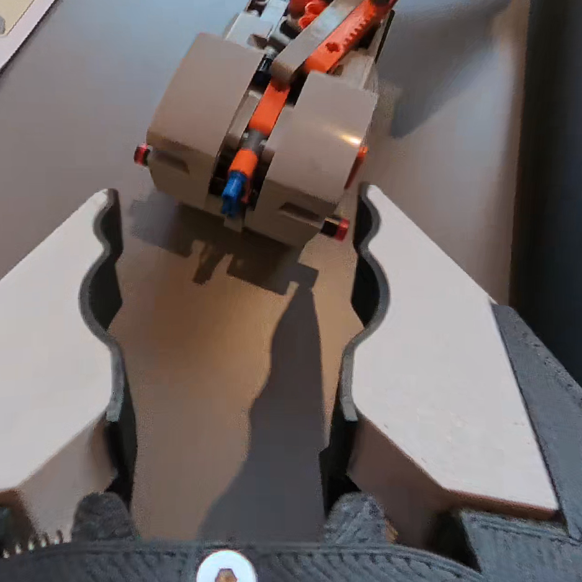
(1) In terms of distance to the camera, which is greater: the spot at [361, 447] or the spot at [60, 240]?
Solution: the spot at [60, 240]
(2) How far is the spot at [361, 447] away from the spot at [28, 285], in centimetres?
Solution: 6.6 cm
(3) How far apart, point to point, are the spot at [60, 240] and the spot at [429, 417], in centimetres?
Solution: 8.0 cm
